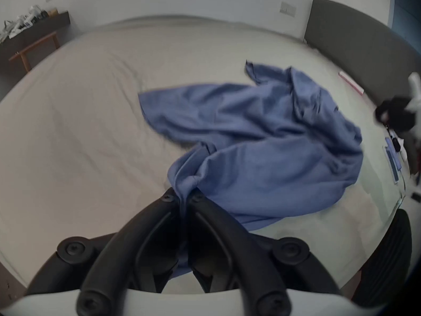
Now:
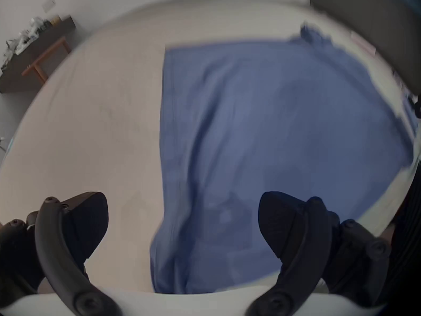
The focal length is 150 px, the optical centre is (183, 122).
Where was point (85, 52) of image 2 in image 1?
[67, 53]
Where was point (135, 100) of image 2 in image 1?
[82, 116]
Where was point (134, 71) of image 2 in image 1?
[94, 84]
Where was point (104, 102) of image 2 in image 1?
[58, 111]
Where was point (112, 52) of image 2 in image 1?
[87, 59]
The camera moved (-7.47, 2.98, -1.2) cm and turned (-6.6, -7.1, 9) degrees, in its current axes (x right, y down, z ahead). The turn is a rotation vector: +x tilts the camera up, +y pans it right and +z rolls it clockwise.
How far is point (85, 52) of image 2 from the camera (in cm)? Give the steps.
Same point in image 1: (67, 53)
Lens distortion: too large to triangulate
Depth by eye ≈ 60.8 cm
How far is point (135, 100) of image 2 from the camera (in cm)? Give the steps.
Same point in image 1: (82, 116)
Lens distortion: too large to triangulate
Depth by eye ≈ 29.7 cm
